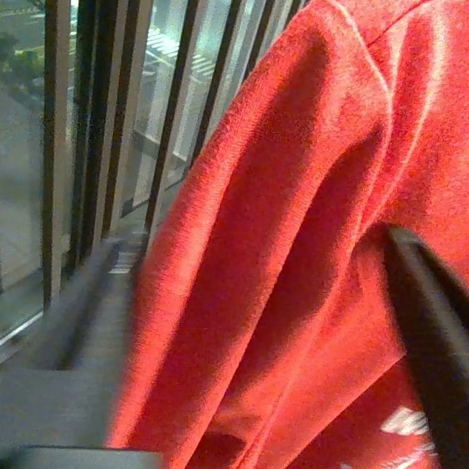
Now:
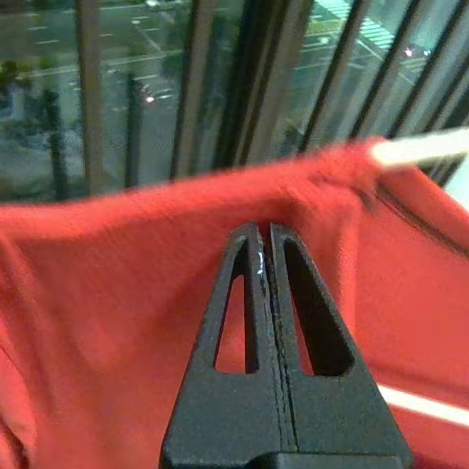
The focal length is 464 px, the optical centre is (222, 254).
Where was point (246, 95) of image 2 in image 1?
[107, 59]
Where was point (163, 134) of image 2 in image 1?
[23, 111]
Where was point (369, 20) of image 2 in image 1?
out of view
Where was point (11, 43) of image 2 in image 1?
out of view
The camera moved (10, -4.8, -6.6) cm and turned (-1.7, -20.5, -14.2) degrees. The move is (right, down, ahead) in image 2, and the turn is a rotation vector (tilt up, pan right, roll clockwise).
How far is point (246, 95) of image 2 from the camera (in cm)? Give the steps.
In image 1: (107, 59)
Lens distortion: small
Without the rotation = (107, 59) rotated by (1.7, 20.5, 14.2) degrees = (327, 42)
Shift in x = 327 - 246 = 81 px
Pixels from centre = 327 - 222 = 105 px
Depth = (focal length * move right - pixels from centre * move ahead) / shift = (464 * 10 - 105 * (-6.6)) / 81 = (4640 - (-693)) / 81 = 5333 / 81 = 65.8 cm
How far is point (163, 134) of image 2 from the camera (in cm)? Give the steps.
In image 1: (23, 111)
Lens distortion: small
Without the rotation = (23, 111) rotated by (1.7, 20.5, 14.2) degrees = (237, 84)
Shift in x = 237 - 163 = 74 px
Pixels from centre = 237 - 222 = 15 px
Depth = (focal length * move right - pixels from centre * move ahead) / shift = (464 * 10 - 15 * (-6.6)) / 74 = (4640 - (-99)) / 74 = 4739 / 74 = 64.0 cm
